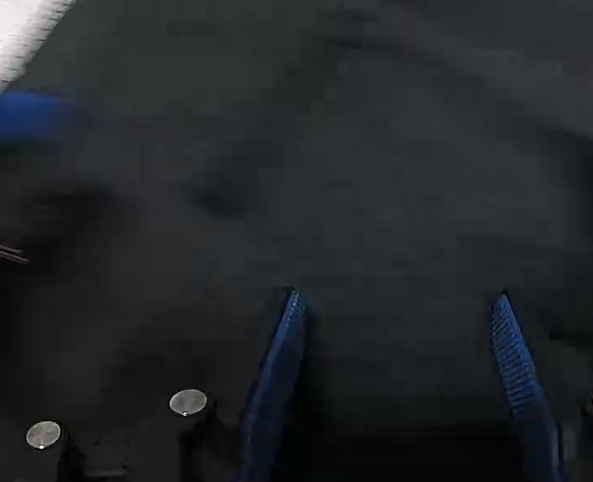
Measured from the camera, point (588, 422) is 2.7 inches away.
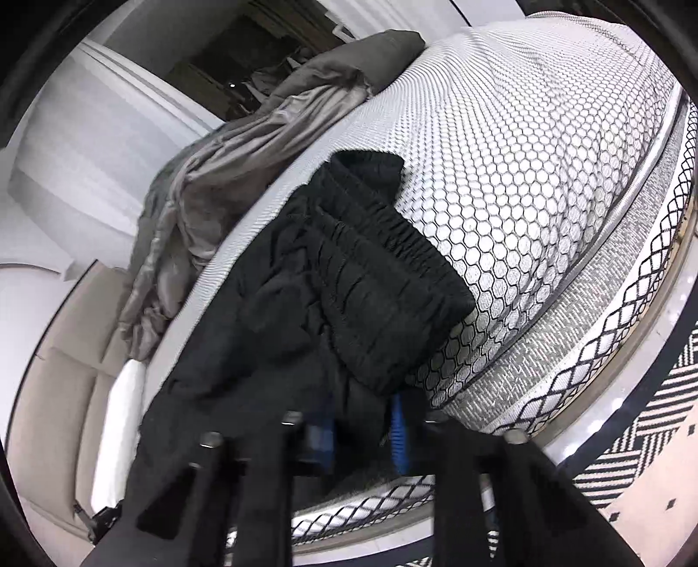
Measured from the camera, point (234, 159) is 24.1 inches away.
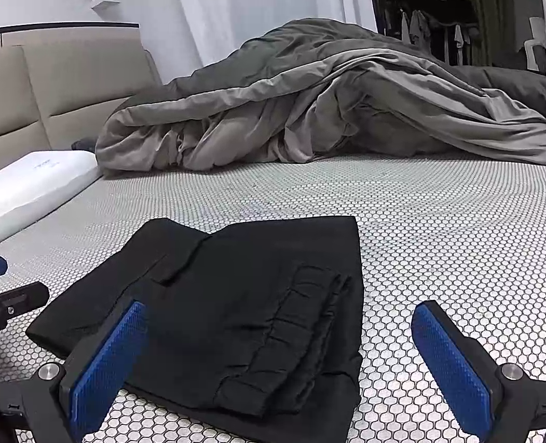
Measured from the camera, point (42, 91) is 37.8 inches away.
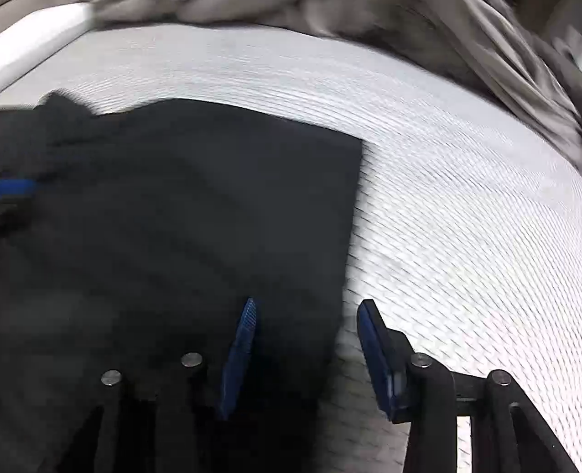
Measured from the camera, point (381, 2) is 17.1 inches away.
